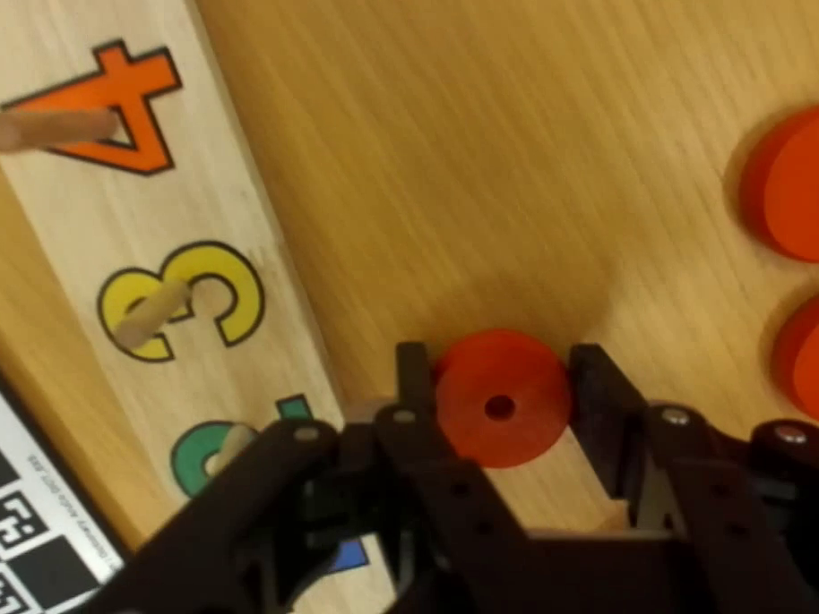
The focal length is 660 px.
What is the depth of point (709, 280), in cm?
16.5
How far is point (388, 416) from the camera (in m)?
0.127
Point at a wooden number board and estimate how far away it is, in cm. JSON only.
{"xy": [62, 38], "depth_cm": 13.9}
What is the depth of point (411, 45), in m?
0.148
